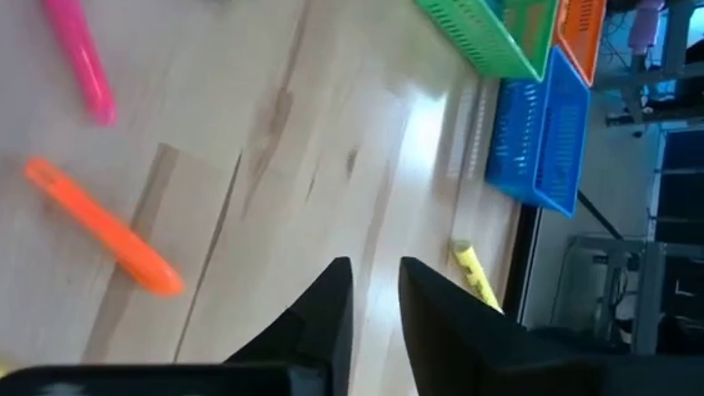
Q1. Say whether the blue bin near (x=534, y=166) is less than 160 mm from the pincer tips.
A) Yes B) No
A1. B

Q2. How should I move, left or right, to get my gripper in line with the orange marker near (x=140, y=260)?
A) right B) left
A2. B

Q3. How far must you still advance to be level with the orange marker?
A) 138 mm B) 443 mm C) 247 mm D) 77 mm
A3. D

